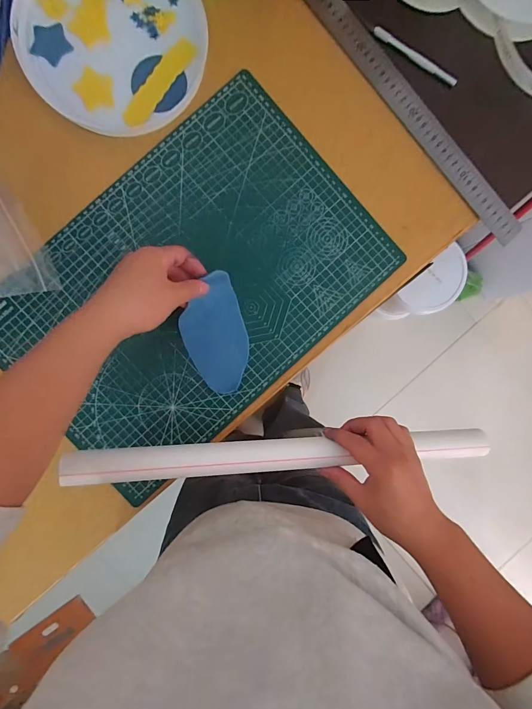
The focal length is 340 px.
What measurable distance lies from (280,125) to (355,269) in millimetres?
193

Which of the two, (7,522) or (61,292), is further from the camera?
(61,292)

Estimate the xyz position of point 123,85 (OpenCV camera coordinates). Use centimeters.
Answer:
(-16.4, -31.0, 39.0)

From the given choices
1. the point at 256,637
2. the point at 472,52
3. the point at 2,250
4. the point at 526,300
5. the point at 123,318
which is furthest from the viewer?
the point at 526,300

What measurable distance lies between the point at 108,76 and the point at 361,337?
1207 millimetres

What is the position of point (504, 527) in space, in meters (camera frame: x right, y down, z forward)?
(0.978, 0.709, 1.384)

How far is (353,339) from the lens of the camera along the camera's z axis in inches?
56.45

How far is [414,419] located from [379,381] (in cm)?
20.1

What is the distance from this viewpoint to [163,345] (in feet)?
1.321

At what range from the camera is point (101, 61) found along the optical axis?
38.6 centimetres

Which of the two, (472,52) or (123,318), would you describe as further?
(472,52)

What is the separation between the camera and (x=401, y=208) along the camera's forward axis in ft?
1.367

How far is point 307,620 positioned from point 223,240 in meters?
0.369

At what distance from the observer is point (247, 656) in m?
0.212

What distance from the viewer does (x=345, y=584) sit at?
0.257 meters

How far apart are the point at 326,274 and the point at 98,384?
0.302 metres

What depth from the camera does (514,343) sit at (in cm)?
134.3

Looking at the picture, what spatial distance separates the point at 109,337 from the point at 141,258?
0.075 m

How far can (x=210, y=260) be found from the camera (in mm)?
403

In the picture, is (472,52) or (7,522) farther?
(472,52)

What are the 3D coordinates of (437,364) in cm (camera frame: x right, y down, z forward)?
(68.9, 4.2, 135.4)

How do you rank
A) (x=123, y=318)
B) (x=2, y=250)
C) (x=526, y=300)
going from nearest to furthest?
(x=123, y=318), (x=2, y=250), (x=526, y=300)

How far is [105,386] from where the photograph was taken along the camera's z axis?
1.312ft
